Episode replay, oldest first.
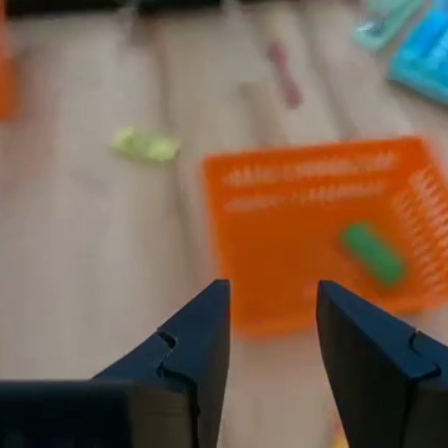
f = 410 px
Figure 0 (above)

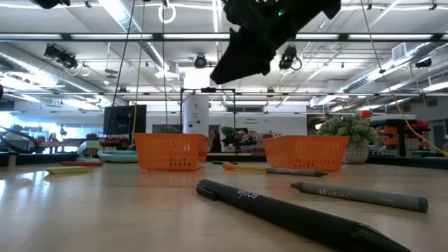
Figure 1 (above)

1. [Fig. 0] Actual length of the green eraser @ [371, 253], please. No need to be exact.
about 5 cm
